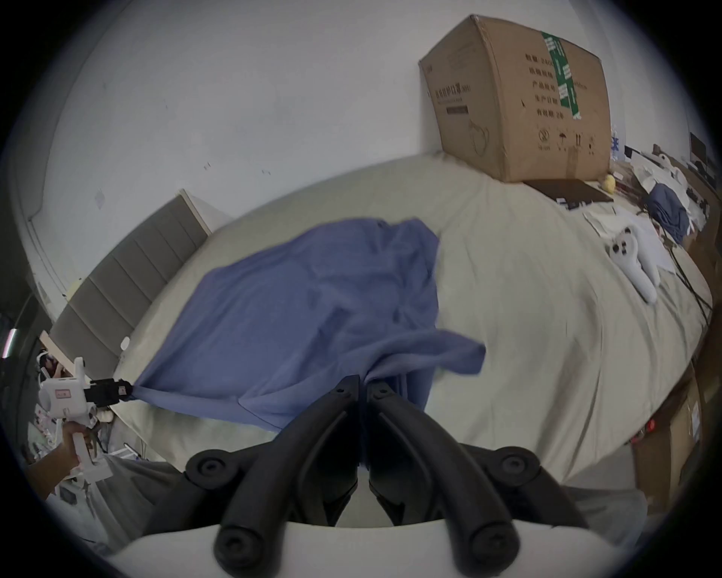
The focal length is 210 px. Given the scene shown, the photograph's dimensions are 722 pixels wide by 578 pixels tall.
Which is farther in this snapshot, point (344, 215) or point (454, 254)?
point (344, 215)

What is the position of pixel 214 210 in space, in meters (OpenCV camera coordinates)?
(-0.950, -0.511, 1.122)

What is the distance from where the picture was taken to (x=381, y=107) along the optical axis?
0.776 meters

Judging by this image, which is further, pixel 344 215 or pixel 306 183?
pixel 306 183

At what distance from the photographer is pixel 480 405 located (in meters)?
0.158

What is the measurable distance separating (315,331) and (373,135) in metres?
1.030

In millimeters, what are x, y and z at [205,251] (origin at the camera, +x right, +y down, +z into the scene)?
(-765, -189, 869)

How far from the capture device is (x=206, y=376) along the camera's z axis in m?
0.254

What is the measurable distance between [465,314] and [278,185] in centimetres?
117.5

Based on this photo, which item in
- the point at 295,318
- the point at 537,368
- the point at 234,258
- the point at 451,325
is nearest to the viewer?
the point at 537,368

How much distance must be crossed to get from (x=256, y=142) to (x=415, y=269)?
1.135 meters

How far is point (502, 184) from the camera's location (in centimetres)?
45.3

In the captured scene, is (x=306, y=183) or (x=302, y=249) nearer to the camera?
(x=302, y=249)

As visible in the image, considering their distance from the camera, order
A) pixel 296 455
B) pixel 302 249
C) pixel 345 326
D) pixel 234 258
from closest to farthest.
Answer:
1. pixel 296 455
2. pixel 345 326
3. pixel 302 249
4. pixel 234 258

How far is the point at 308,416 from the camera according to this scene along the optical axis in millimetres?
71

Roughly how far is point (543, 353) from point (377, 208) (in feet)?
1.535

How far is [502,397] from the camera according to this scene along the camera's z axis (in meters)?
0.154

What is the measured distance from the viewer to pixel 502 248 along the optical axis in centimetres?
28.8

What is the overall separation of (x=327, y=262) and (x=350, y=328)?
14.7 cm

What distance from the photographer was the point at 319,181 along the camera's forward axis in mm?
1041

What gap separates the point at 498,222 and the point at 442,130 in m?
0.799

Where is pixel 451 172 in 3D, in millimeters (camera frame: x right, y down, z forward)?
(303, -390, 602)

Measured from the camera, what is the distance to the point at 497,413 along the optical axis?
0.146 meters
